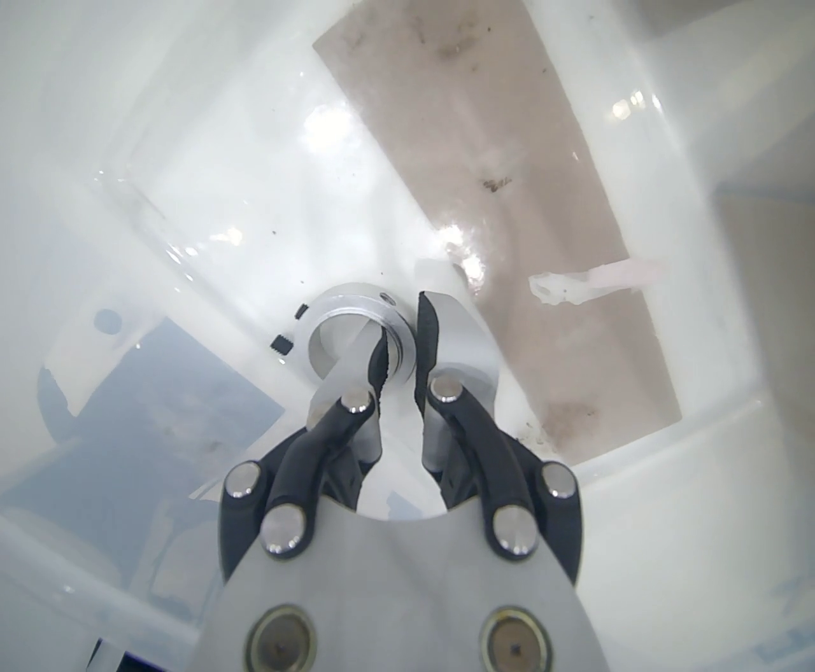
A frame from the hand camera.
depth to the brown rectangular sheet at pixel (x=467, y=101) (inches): 3.7
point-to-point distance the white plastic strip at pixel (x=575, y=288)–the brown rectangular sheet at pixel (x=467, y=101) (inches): 3.1
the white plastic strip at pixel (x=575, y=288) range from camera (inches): 4.7
